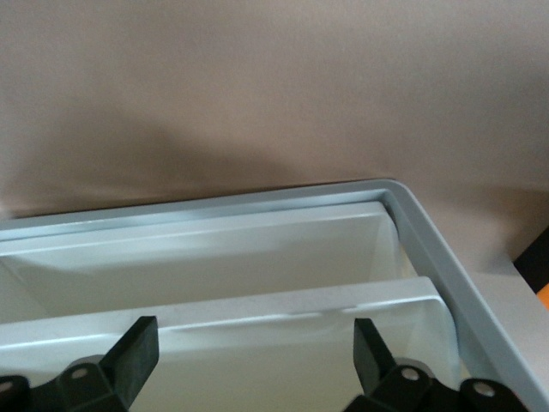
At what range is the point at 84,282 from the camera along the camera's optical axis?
8.93 inches

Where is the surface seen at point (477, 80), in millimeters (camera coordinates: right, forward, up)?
(109, 179, 70)

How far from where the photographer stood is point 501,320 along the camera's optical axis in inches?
13.80

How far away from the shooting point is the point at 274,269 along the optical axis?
0.766 ft

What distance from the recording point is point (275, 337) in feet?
0.529

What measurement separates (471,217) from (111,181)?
25.3 centimetres

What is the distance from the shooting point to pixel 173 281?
0.233 meters

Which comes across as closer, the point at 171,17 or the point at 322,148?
the point at 171,17

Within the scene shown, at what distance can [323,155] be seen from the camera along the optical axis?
0.205 m

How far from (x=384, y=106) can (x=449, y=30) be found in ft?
0.151

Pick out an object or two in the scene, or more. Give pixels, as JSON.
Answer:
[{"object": "white drawer", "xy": [257, 291]}]

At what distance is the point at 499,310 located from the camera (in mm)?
335

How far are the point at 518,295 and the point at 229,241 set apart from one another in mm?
293

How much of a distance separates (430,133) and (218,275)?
0.165 metres

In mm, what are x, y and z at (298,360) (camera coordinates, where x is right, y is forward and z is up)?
(11, 179, -82)

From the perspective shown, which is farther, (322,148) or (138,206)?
(138,206)

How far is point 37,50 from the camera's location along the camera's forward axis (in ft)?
0.518

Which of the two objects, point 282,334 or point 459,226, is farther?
point 459,226
